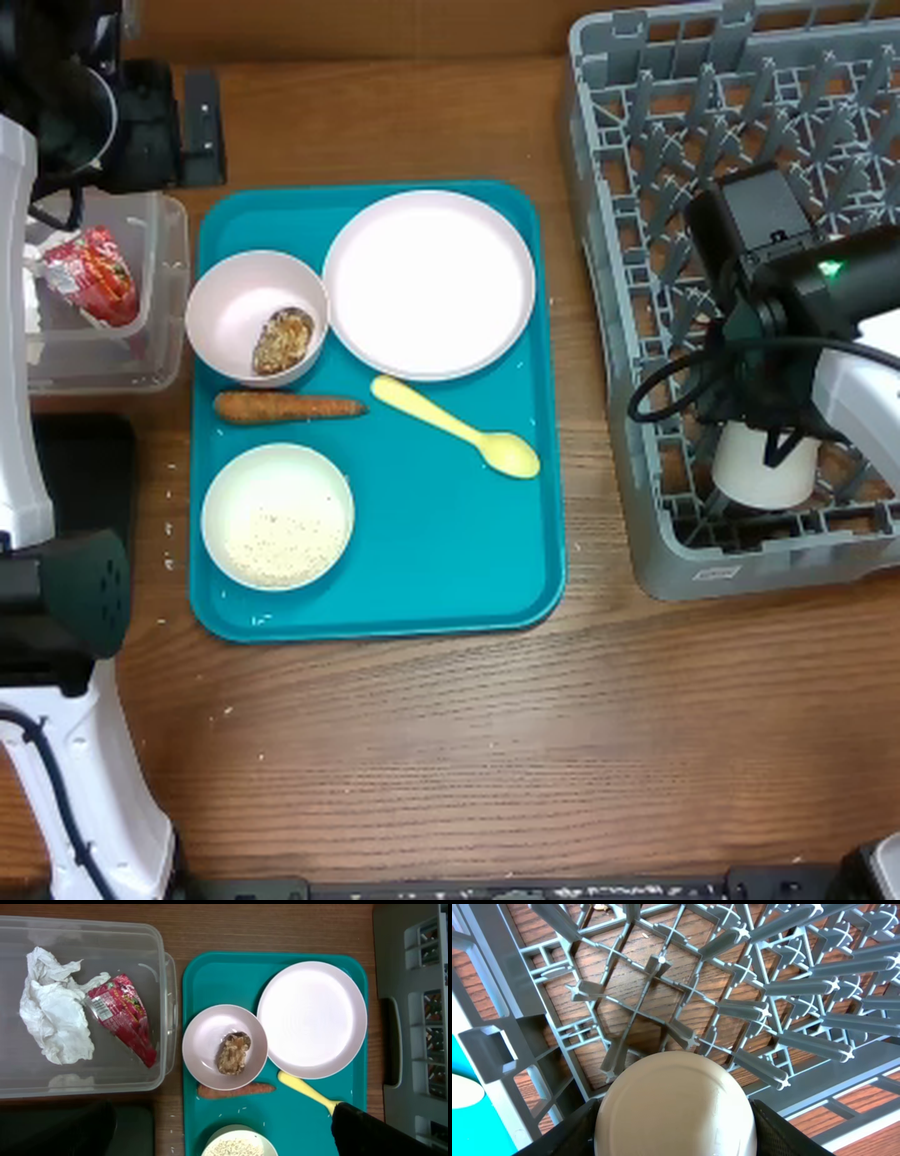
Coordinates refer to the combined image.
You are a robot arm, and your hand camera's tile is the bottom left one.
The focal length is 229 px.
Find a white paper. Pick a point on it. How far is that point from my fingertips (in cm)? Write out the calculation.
Where the fingertips would meet: at (222, 1110), depth ~ 9.5 cm
White paper: at (52, 1005), depth ~ 29.5 cm
Forward = object depth - fingertip depth = 29.5 - 9.5 = 20.0 cm
Right of the fingertips ~ -22.5 cm
Down from the fingertips ~ -6.6 cm
Distance = sqrt(forward**2 + right**2 + down**2) = sqrt(20.0**2 + (-22.5)**2 + (-6.6)**2) = 30.8 cm
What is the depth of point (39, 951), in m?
0.287
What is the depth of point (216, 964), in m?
0.360
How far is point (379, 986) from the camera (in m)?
0.394
